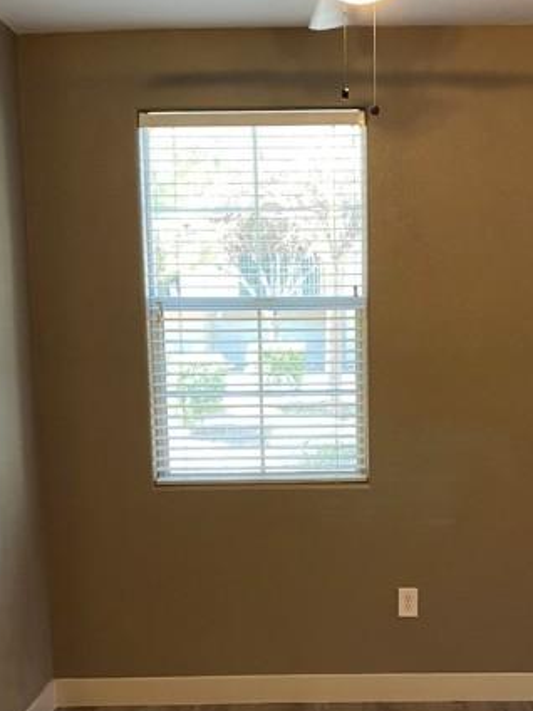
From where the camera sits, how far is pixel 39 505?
3424 millimetres

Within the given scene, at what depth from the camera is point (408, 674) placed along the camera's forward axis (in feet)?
10.9

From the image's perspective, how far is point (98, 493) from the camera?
345 cm

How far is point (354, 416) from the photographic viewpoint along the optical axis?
3.36m

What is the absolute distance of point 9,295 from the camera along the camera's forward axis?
324 centimetres

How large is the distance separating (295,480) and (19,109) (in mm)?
1768

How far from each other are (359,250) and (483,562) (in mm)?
1344

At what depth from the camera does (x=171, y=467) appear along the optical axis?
345 centimetres

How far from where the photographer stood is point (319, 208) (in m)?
3.35

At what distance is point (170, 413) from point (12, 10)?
1.53 metres

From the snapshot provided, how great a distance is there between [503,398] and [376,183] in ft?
3.17

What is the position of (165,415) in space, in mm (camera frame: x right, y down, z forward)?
(-403, 244, 3441)

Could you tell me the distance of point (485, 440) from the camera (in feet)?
10.8

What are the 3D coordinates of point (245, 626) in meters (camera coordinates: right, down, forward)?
(-0.09, 1.11, 3.39)

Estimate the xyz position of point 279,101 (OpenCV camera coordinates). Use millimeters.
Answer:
(56, -958, 3340)

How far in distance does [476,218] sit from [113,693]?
241 cm

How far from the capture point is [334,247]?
11.0 ft

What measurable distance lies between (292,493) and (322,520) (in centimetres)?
16
